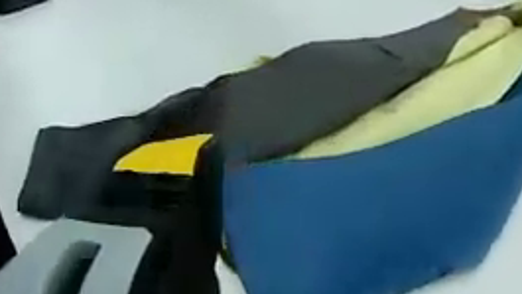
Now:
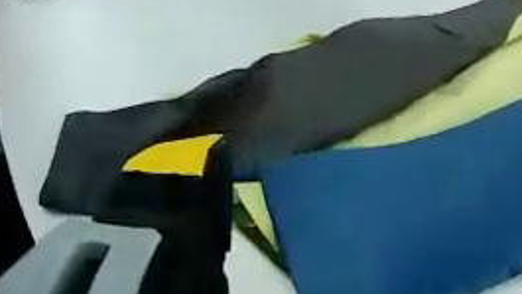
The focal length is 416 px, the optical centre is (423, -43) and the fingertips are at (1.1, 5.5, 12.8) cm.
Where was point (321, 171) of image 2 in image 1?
[269, 180]
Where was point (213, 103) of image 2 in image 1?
[173, 119]
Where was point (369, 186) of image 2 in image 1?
[312, 194]
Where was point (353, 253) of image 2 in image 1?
[298, 254]
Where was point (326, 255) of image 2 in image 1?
[272, 256]
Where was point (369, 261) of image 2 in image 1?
[312, 262]
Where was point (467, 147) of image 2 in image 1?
[406, 159]
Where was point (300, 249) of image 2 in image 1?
[248, 250]
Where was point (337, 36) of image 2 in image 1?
[287, 58]
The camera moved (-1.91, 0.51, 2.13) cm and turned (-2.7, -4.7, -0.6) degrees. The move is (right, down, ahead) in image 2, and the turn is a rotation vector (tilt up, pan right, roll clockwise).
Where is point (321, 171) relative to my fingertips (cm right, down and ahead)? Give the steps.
In image 1: (269, 180)
Lens distortion: too large to triangulate
Estimated depth ≈ 16.5 cm
Right of the camera ≈ -4.6 cm
Down from the camera ≈ 9.6 cm
Offset = (right, down, depth) - fingertips = (-4.6, 9.6, 16.5) - (1.1, 5.5, 12.8) = (-5.7, 4.1, 3.7) cm
Is that point where the fingertips would close? no
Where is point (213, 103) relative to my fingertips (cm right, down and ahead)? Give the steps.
In image 1: (173, 119)
Lens distortion: too large to triangulate
Estimated depth ≈ 21.0 cm
Right of the camera ≈ -12.2 cm
Down from the camera ≈ 8.5 cm
Offset = (right, down, depth) - fingertips = (-12.2, 8.5, 21.0) - (1.1, 5.5, 12.8) = (-13.3, 3.0, 8.2) cm
Is that point where the fingertips would close? no
